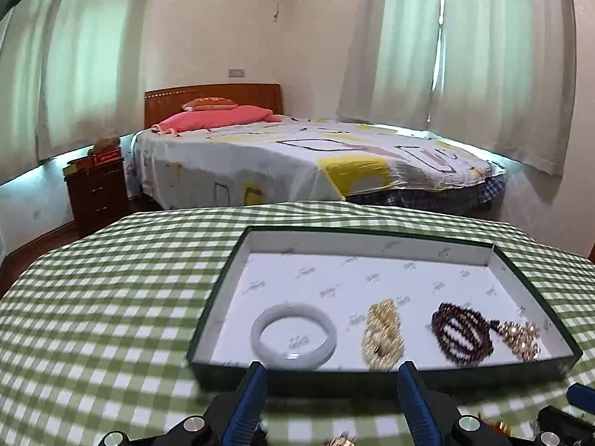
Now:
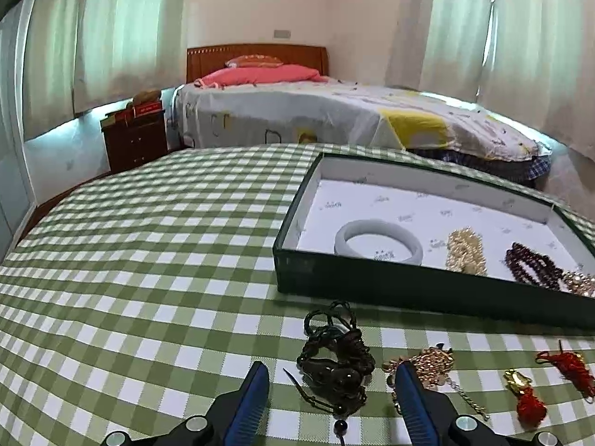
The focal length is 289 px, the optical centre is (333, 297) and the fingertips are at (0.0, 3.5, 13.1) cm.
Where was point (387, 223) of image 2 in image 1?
[306, 305]
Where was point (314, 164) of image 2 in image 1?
[240, 241]
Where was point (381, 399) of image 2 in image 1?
out of view
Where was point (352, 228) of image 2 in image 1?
[269, 316]
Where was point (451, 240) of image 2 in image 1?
[370, 314]
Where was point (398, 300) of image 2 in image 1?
[308, 392]
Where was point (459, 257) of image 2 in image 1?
[375, 334]
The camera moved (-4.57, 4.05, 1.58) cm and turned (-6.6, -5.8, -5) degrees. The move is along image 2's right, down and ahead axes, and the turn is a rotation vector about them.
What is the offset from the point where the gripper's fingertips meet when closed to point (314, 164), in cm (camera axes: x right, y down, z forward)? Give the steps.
Match in image 1: (240, 241)
Lens distortion: too large to triangulate
Estimated depth ≈ 28.3 cm
Right of the camera ≈ -2.0 cm
Down from the camera ≈ -14.1 cm
Offset = (right, down, depth) − fingertips = (-2.0, -14.1, 28.3) − (0.0, 3.5, 13.1) = (-2.0, -17.6, 15.2) cm
Would the fingertips close on that exact spot? no
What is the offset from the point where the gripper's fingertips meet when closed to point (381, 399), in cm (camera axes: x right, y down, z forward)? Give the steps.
Match in image 1: out of view, so can't triangulate
Estimated depth ≈ 13.7 cm
Right of the camera ≈ 2.4 cm
Down from the camera ≈ 5.2 cm
Offset = (right, down, depth) − fingertips = (2.4, 5.2, 13.7) − (0.0, 3.5, 13.1) = (2.4, 1.7, 0.6) cm
Would the fingertips close on that exact spot? maybe
